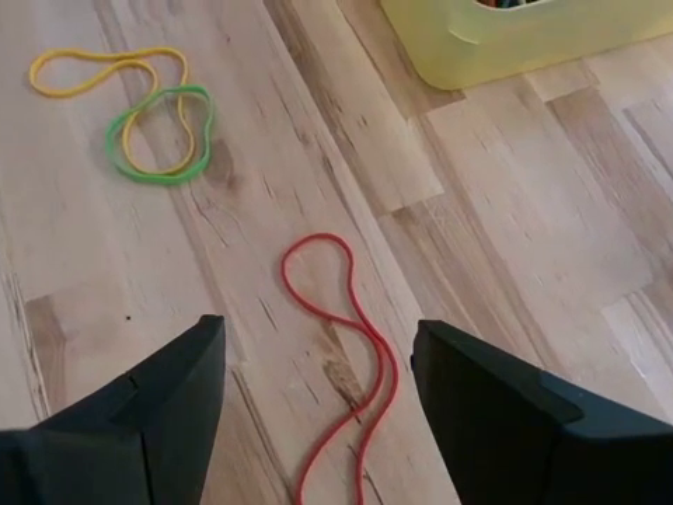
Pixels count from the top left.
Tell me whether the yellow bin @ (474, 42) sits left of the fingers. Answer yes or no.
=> no
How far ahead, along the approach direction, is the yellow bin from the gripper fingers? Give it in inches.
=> 5.8 in
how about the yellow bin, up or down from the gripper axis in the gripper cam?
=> up
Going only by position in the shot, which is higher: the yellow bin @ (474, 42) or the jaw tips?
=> the yellow bin @ (474, 42)
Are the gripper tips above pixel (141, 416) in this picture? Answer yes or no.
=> yes
